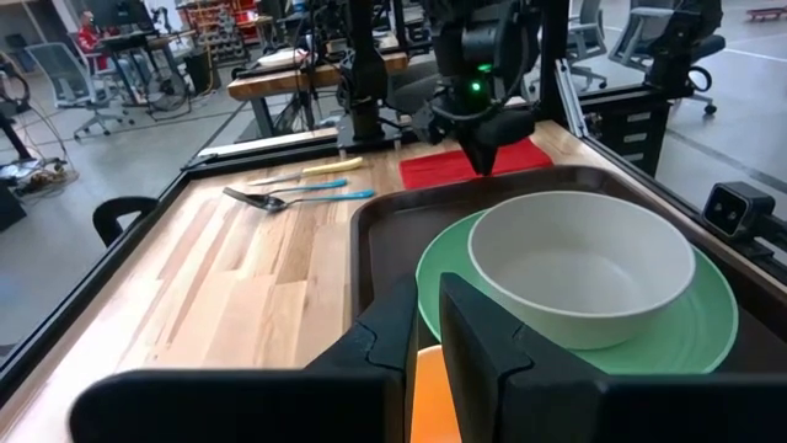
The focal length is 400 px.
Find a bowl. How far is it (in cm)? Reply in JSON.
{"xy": [583, 260], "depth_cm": 40.0}
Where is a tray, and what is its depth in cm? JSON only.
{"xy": [402, 219], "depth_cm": 55.0}
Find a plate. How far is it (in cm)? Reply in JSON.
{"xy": [684, 345], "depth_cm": 30.1}
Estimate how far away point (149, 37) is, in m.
4.38
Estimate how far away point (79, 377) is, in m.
0.39
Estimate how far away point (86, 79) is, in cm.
435.8
